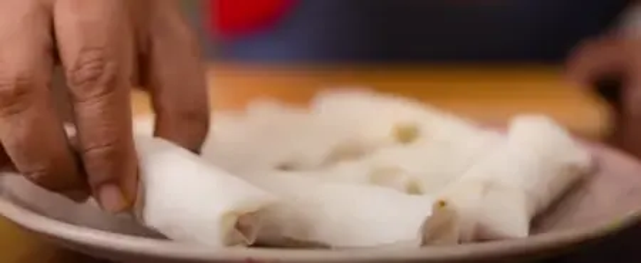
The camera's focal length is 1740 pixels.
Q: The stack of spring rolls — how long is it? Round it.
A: 0.14 m.
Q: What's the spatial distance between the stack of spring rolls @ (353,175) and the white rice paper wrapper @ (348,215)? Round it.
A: 0.07 m.
